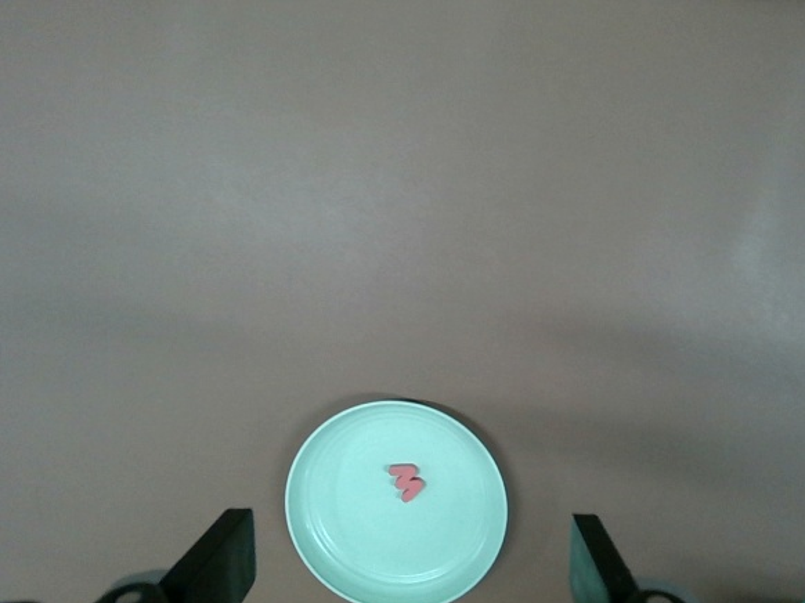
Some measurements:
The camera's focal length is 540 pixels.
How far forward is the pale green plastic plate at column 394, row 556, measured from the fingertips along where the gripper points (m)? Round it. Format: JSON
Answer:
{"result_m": 0.33}
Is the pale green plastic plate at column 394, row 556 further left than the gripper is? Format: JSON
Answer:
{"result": true}
